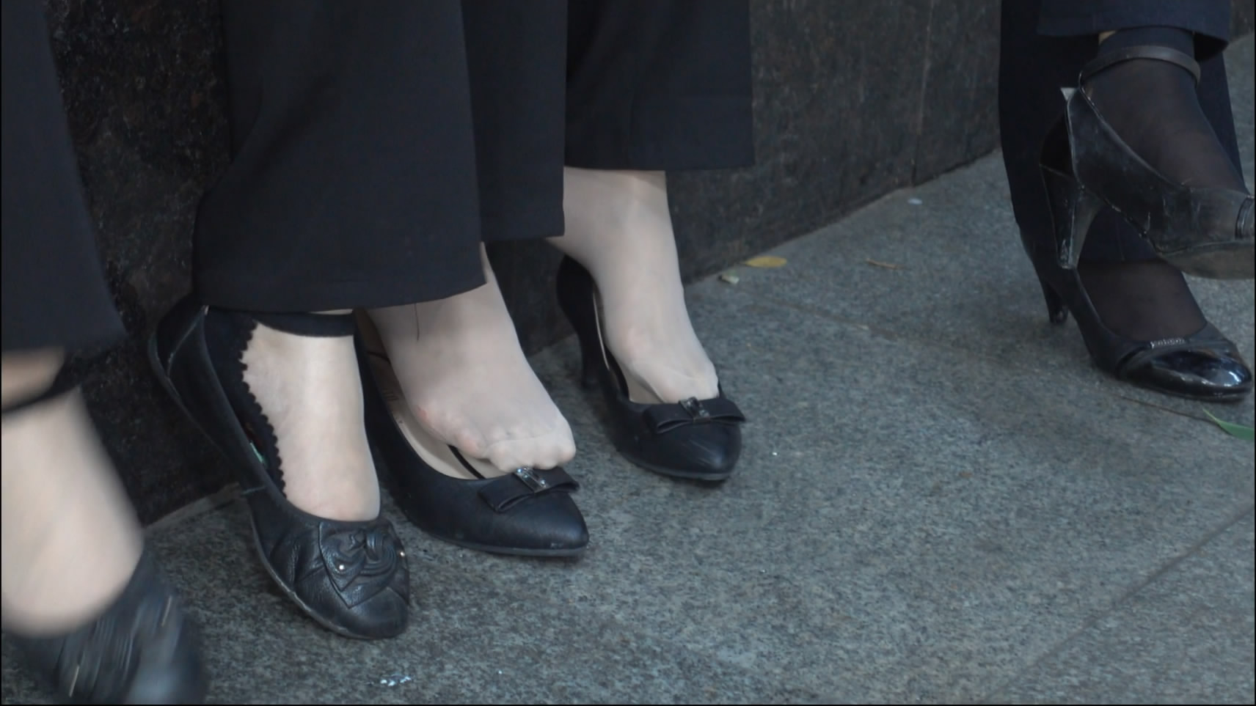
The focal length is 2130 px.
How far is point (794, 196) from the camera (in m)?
1.824
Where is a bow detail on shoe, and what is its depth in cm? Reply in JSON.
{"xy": [525, 486], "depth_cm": 125.6}
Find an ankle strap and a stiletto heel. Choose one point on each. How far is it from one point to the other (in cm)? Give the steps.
Ankle strap: at (1139, 54), depth ~ 137.6 cm
Stiletto heel: at (648, 424), depth ~ 135.3 cm
Offset across the image ~ 39.7 cm
Depth offset = 137.6 - 135.3 = 2.3 cm
Distance = sqrt(offset across the image**2 + depth offset**2) = sqrt(39.7**2 + 2.3**2) = 39.8 cm
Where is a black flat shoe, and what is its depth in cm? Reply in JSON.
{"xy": [245, 436], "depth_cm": 120.2}
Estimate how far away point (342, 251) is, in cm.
114.8
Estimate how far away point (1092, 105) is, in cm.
139.8
